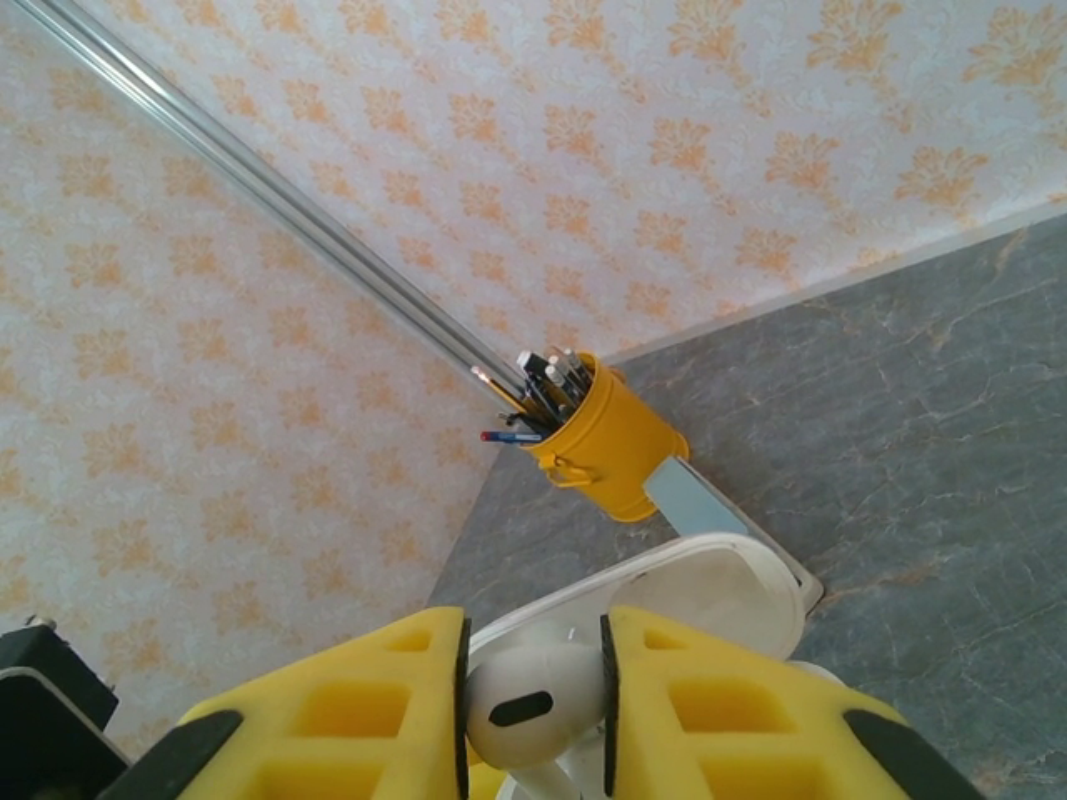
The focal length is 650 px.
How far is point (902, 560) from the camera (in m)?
0.350
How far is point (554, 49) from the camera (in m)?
0.502
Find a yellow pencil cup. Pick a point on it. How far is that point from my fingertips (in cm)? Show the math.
Where the fingertips would meet: pixel (542, 639), depth ≈ 9.3 cm
Yellow pencil cup: pixel (606, 450), depth ≈ 48.9 cm
Forward = object depth - fingertip depth = 48.9 - 9.3 = 39.6 cm
Right of the fingertips ≈ 4.9 cm
Down from the fingertips ≈ 0.7 cm
Straight-line distance = √(forward² + right² + down²) = √(39.6² + 4.9² + 0.7²) = 39.9 cm
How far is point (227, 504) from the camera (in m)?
0.681
